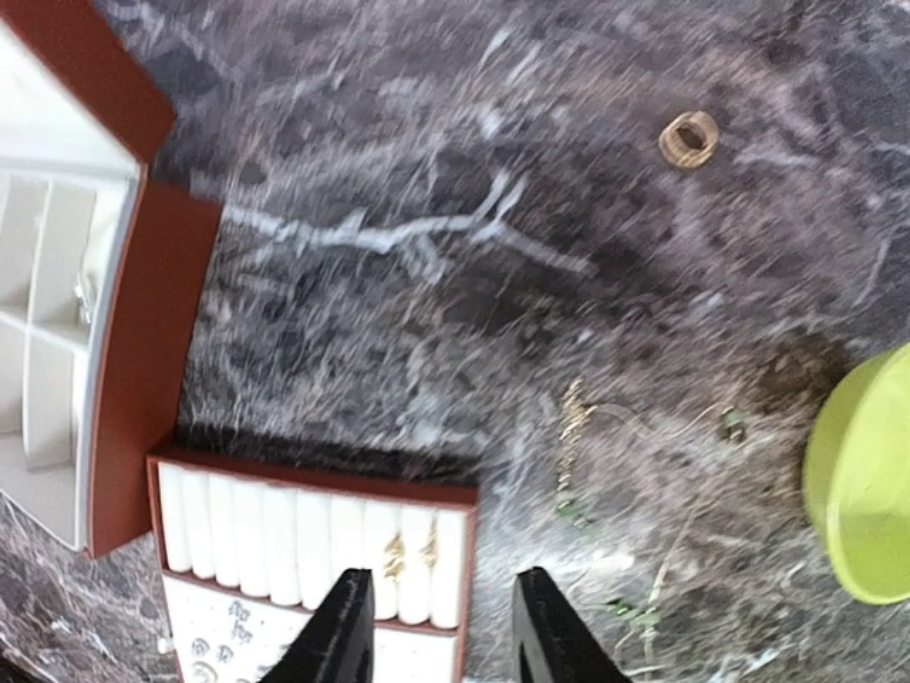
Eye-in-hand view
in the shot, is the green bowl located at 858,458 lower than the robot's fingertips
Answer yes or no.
no
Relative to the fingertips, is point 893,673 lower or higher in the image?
lower
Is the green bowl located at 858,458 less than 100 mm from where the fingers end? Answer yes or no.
no
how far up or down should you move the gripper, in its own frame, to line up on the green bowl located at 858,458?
down 31 mm
